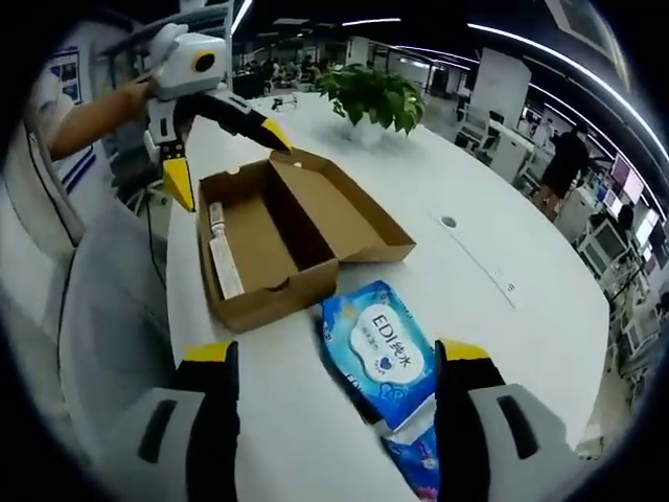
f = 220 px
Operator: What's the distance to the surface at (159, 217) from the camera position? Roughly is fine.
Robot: The camera is separated from the surface at (159, 217) by 1.48 metres.
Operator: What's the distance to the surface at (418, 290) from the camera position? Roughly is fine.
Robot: The camera is separated from the surface at (418, 290) by 0.34 metres.
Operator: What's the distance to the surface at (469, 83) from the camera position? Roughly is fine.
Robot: The camera is separated from the surface at (469, 83) by 3.40 metres.
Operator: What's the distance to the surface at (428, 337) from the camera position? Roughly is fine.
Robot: The camera is separated from the surface at (428, 337) by 0.28 metres.
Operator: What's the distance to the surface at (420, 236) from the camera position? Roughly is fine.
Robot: The camera is separated from the surface at (420, 236) by 0.43 metres.
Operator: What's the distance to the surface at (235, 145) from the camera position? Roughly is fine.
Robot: The camera is separated from the surface at (235, 145) by 0.68 metres.
